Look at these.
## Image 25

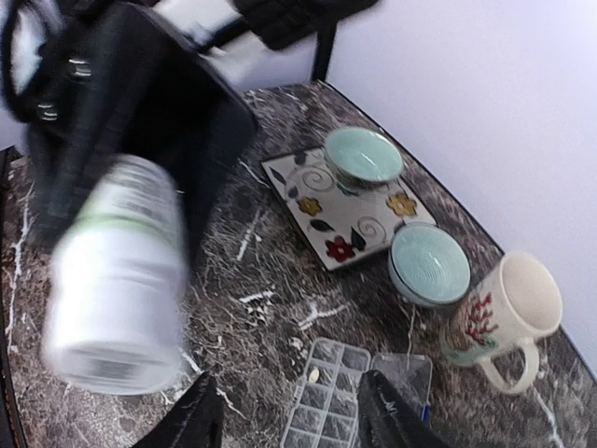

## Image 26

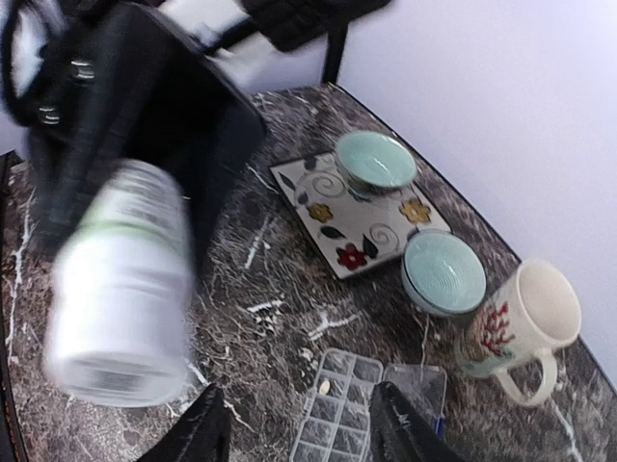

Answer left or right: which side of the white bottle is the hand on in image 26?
right
